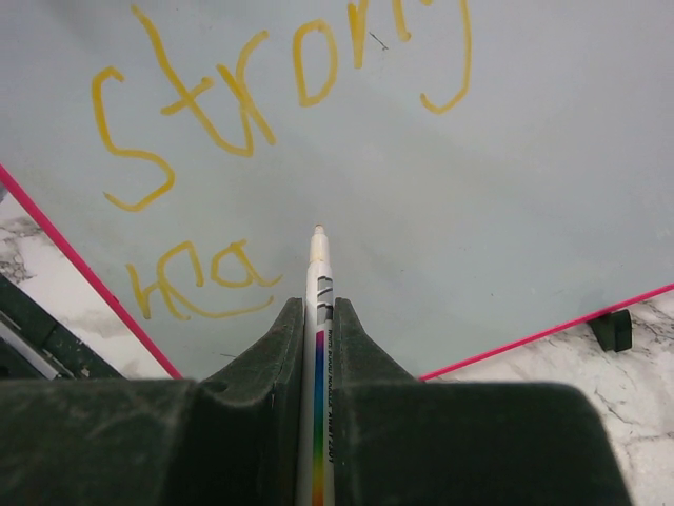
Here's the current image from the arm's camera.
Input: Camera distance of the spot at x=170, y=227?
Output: About 20.9 centimetres.
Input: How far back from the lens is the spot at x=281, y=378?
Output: About 8.2 centimetres.
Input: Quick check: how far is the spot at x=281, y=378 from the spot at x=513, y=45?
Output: About 18.9 centimetres.
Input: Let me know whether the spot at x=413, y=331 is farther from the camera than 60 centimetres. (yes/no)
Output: No.
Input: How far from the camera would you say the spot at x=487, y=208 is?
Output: About 23.8 centimetres.
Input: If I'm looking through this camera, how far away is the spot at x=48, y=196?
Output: About 19.1 centimetres.
